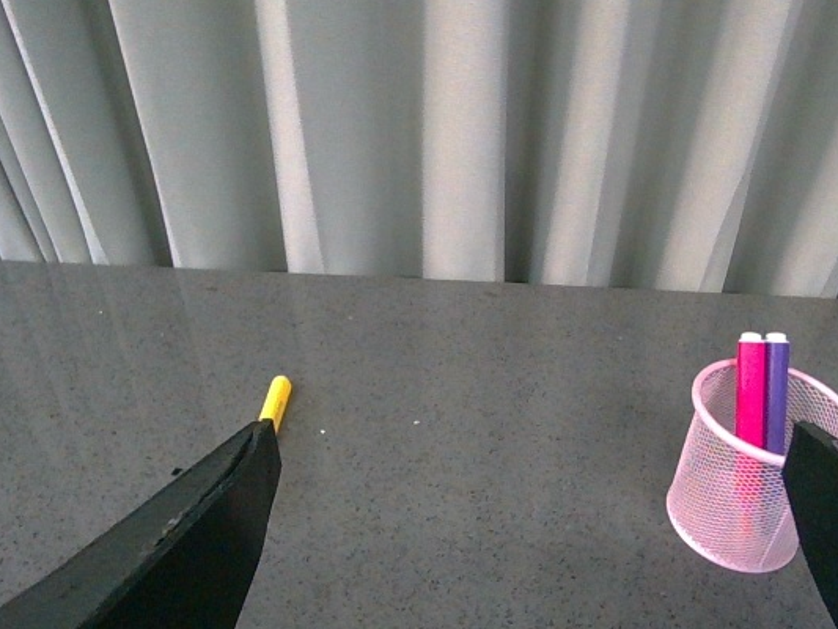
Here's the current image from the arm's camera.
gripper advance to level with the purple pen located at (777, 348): 8.7 inches
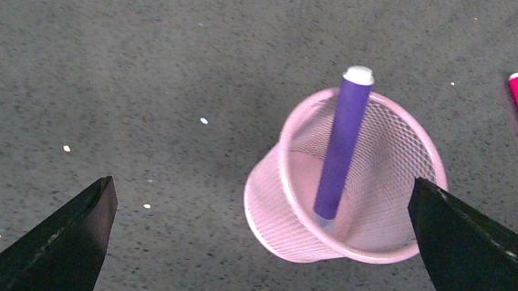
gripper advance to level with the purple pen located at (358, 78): 3.2 inches
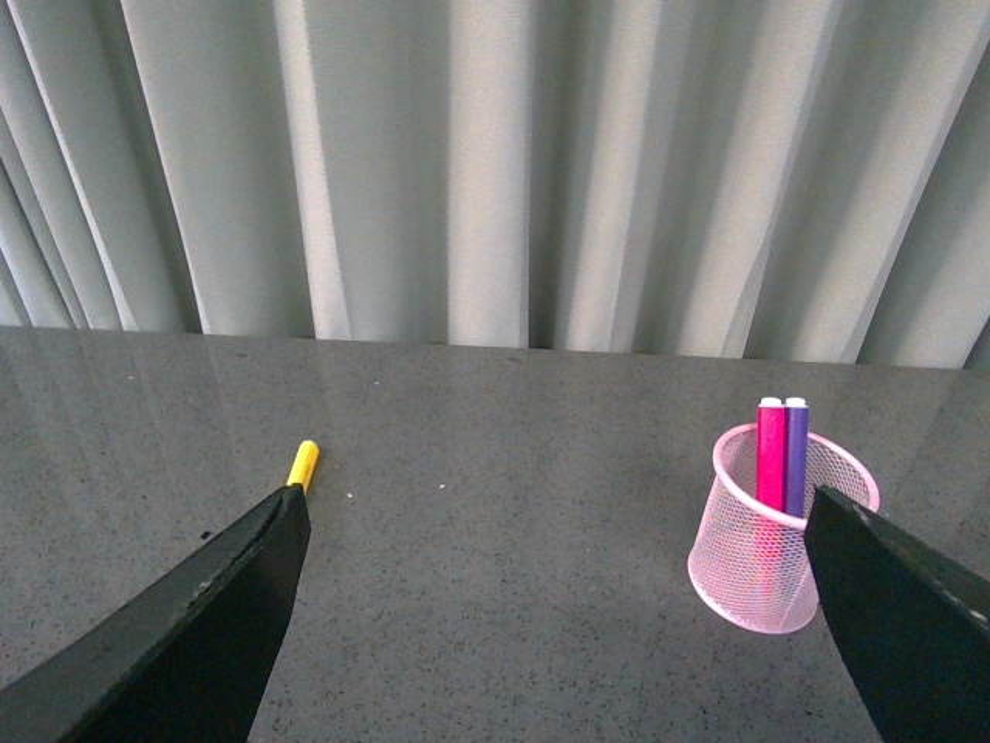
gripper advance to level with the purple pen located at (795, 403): 9.0 inches
